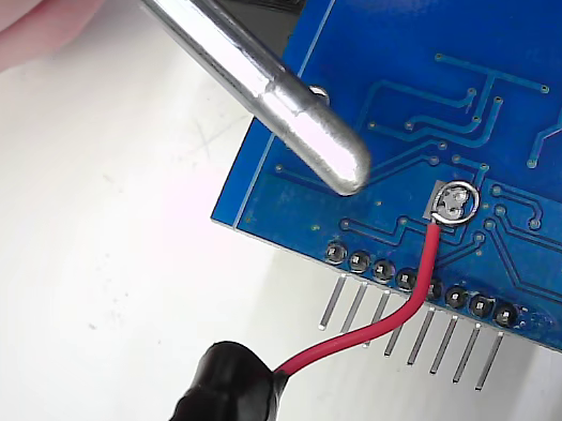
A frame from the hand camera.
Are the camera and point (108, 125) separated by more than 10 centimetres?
yes

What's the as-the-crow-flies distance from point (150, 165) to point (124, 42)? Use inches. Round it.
approx. 2 inches

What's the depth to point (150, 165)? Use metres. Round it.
approx. 0.27 metres

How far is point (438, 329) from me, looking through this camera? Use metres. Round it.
approx. 0.22 metres

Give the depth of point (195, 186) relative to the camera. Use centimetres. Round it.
approx. 26 centimetres

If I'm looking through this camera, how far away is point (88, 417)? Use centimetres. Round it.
approx. 25 centimetres

